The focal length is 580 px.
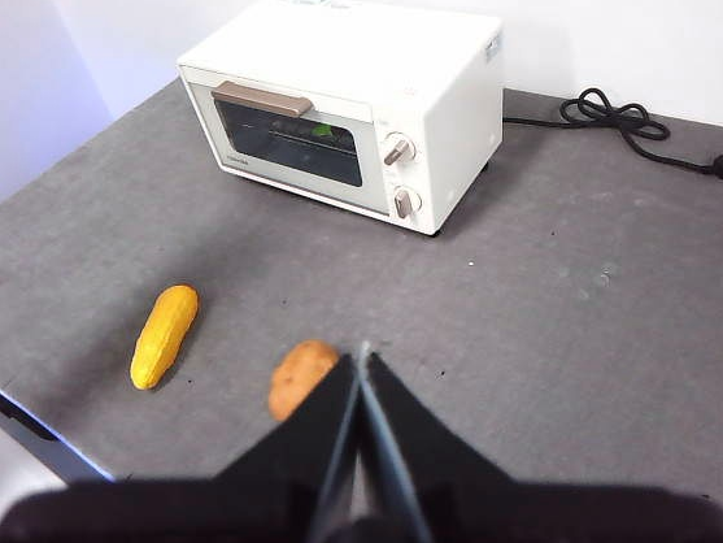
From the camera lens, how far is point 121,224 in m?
0.857

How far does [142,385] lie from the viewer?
0.638 m

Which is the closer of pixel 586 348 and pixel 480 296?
pixel 586 348

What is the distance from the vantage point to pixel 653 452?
526 millimetres

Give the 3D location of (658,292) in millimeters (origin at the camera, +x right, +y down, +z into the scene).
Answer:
(321, 23, 637)

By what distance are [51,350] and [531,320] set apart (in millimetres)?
567

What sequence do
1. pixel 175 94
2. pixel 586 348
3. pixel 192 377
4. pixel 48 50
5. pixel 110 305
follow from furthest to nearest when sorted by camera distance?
pixel 48 50
pixel 175 94
pixel 110 305
pixel 192 377
pixel 586 348

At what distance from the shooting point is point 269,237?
2.600 ft

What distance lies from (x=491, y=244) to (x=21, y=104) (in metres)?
1.368

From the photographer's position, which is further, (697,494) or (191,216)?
(191,216)

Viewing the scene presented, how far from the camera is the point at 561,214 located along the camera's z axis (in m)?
0.736

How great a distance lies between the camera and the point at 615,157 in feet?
2.597

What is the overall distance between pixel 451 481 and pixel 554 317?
0.591m

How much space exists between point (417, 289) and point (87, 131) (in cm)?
138.3

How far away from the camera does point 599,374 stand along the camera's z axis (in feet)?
1.918

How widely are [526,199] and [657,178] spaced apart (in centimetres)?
16.7

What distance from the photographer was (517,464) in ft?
1.769

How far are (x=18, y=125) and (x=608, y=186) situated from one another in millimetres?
1463

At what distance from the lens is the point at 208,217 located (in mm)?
839

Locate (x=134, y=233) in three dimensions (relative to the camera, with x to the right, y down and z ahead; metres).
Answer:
(-0.325, -0.055, 0.839)

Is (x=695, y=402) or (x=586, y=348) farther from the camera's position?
(x=586, y=348)

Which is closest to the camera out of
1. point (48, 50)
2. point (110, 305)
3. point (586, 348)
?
point (586, 348)

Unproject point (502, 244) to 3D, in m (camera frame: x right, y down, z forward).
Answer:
(0.174, -0.033, 0.718)
